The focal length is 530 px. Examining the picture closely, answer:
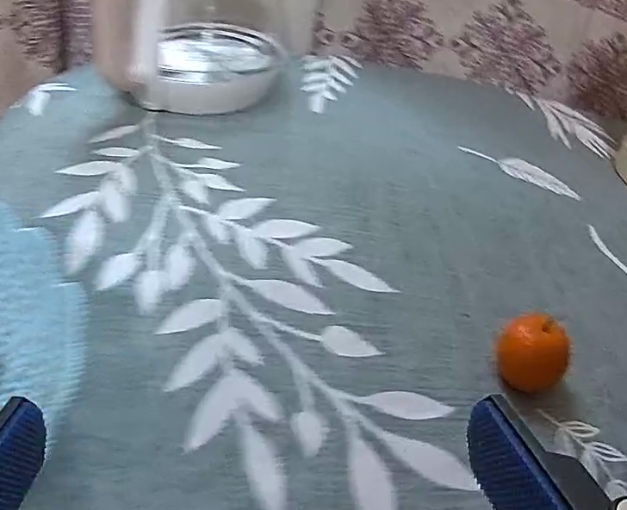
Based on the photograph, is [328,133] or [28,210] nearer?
[28,210]

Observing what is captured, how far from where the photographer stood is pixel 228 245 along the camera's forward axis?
0.304 metres

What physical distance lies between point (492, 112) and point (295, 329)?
0.379 meters

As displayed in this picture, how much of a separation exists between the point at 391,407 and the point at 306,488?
2.30 inches

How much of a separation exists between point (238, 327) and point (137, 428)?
0.244ft

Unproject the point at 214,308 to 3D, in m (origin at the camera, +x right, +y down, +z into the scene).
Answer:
(-0.050, 0.027, 0.264)

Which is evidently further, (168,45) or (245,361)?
(168,45)

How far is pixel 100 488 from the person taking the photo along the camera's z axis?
17.8cm

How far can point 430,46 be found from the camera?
62.8cm

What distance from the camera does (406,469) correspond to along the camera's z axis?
0.210m

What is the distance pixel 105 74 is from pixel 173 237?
6.95 inches

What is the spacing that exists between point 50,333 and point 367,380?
5.61 inches

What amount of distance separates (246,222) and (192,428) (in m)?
0.147

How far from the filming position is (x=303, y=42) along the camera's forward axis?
620 mm

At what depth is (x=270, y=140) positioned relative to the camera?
0.410 metres

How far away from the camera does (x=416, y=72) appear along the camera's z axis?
0.584m

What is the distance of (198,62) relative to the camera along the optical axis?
1.453 ft

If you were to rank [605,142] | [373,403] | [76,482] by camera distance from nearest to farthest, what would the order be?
[76,482], [373,403], [605,142]

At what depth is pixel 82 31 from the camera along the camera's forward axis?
0.588 meters

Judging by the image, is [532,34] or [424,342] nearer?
[424,342]

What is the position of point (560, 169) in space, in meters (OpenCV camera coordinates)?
(0.232, -0.079, 0.454)

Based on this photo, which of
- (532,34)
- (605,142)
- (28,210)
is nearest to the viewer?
(28,210)

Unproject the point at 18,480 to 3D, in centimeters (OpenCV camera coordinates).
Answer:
(-5.8, 4.6, 8.8)
